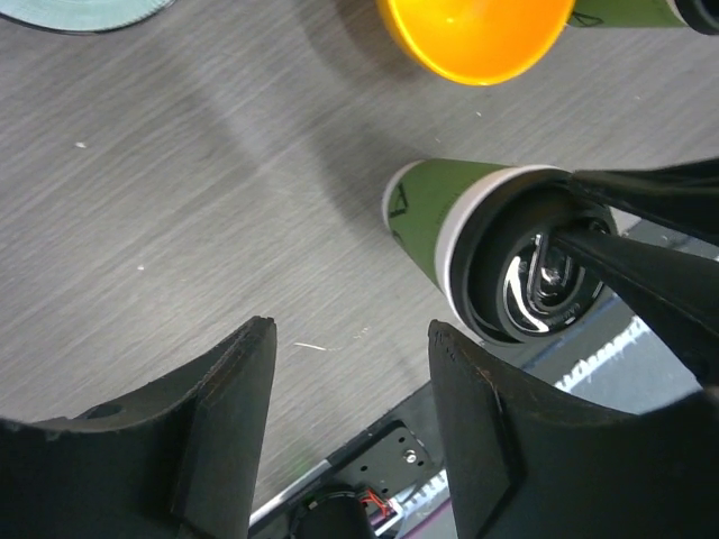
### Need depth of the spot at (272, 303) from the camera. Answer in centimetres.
around 29.8 cm

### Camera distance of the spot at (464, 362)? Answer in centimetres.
around 10.1 cm

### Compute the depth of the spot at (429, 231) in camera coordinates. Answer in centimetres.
around 21.9 cm

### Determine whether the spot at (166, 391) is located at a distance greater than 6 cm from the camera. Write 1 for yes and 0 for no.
1

